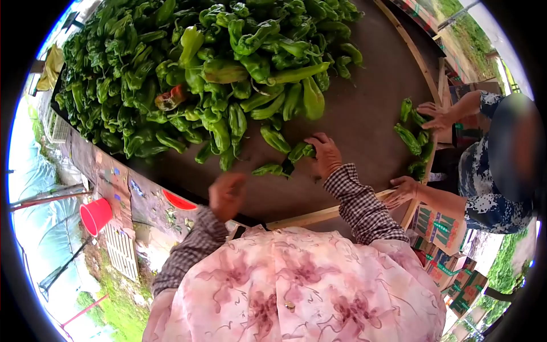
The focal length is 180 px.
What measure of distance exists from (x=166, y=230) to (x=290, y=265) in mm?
1434

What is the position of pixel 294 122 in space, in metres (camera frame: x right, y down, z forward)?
(0.048, -0.148, 0.462)

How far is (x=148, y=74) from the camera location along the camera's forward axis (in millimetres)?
317

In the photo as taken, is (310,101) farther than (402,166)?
No

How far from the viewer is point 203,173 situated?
0.466 m

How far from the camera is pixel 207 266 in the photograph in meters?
0.191

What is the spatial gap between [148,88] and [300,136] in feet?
1.494

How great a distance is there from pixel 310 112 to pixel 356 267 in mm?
350

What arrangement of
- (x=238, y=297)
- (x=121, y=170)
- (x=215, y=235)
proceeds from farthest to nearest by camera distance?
(x=121, y=170), (x=215, y=235), (x=238, y=297)

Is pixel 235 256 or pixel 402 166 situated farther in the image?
pixel 402 166

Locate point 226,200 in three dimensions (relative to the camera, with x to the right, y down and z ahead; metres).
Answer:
(-0.100, 0.047, 0.338)

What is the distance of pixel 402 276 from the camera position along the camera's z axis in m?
0.162

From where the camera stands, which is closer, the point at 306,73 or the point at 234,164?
the point at 306,73

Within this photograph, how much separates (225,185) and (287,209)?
10.59 inches

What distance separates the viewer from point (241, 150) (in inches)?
18.81

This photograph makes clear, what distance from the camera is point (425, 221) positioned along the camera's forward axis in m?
1.101

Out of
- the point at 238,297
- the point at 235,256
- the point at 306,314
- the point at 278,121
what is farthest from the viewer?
the point at 278,121

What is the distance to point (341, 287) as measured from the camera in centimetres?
16.2

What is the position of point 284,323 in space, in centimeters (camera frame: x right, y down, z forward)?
(0.7, 13.8, 12.2)

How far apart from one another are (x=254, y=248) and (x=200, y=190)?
30.4 centimetres

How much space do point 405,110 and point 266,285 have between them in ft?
2.100

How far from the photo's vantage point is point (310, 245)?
249 millimetres

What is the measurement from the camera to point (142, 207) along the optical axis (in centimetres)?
116.2
